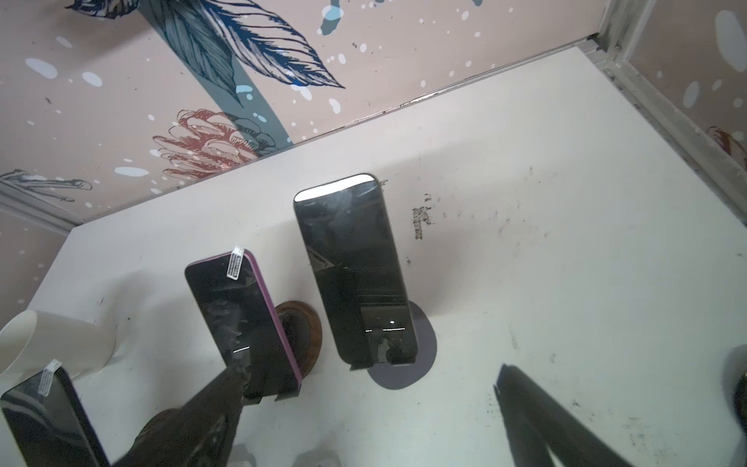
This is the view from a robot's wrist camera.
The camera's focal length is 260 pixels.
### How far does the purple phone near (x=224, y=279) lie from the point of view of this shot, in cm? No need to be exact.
Depth: 24cm.

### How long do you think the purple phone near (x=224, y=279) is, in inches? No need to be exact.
Around 6in, longest side.

